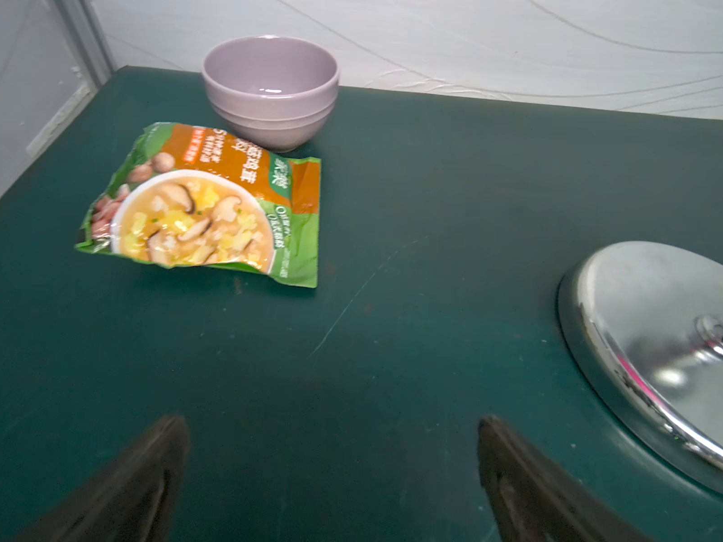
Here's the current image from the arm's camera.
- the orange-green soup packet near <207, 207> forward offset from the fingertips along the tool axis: 0.131 meters
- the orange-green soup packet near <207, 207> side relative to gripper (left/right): Left
